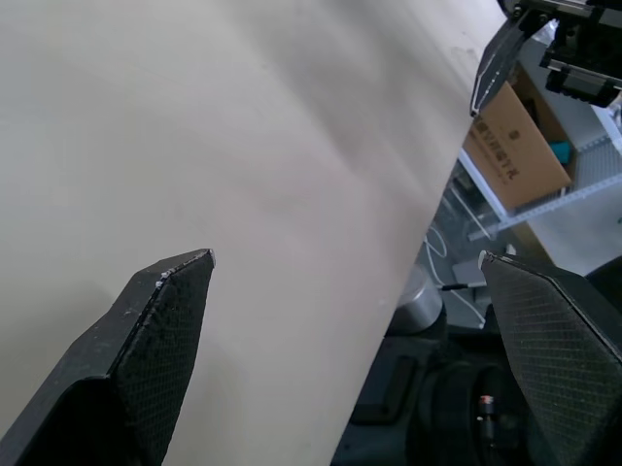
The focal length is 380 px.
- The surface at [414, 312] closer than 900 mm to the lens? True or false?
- true
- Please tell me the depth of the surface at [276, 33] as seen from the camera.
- Looks like 204 mm.
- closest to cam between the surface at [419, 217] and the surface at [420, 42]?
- The closer one is the surface at [419, 217].
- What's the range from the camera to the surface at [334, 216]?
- It's about 178 mm away.
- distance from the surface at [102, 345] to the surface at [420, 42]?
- Around 357 mm, point to point.
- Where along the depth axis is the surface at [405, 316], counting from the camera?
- About 369 mm from the camera.
